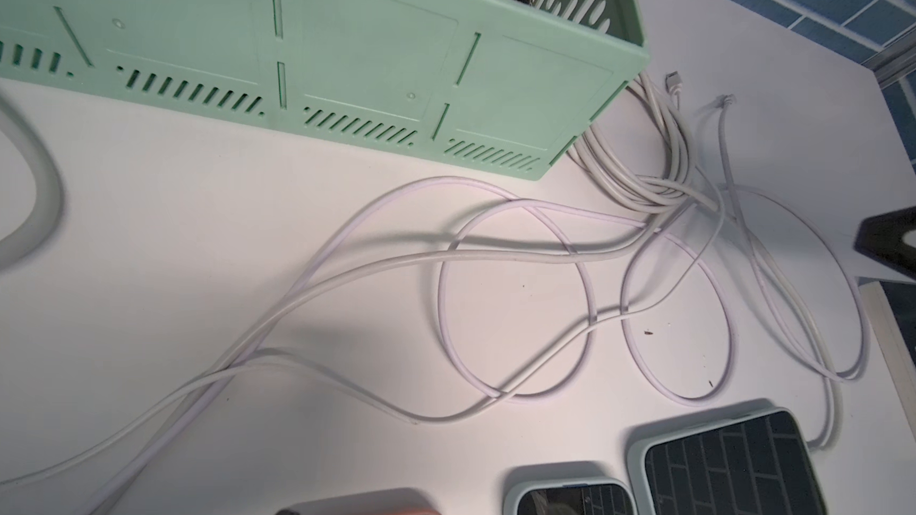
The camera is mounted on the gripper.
Query: Would the gripper have to move left or right to meet the phone at (726, 491)?
Result: right
Query: Is the gripper going to be short of the phone at (726, 491) even after moving 12cm in the direction it points?
Result: no
